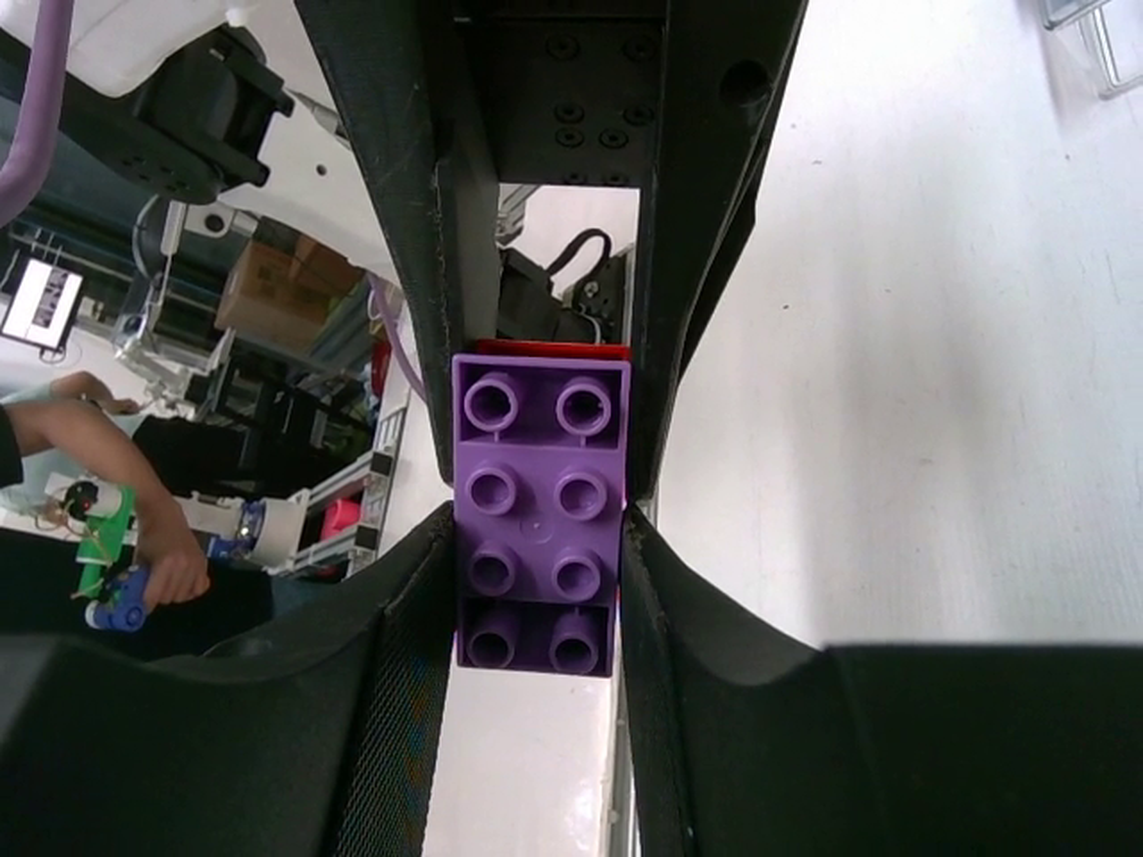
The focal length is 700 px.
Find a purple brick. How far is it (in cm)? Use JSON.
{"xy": [542, 420], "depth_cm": 13.4}
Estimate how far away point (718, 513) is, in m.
0.48
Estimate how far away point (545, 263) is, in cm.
79.6
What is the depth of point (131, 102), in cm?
34.6
